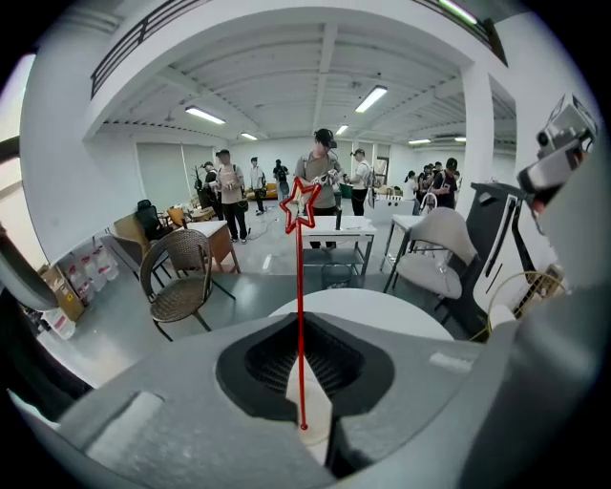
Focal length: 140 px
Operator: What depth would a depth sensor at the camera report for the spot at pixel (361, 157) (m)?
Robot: 2.69 m
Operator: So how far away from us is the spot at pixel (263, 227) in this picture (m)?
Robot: 3.41 m
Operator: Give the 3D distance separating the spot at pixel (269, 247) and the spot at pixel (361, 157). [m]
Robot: 2.66 m
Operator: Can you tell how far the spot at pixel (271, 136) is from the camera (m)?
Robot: 5.04 m
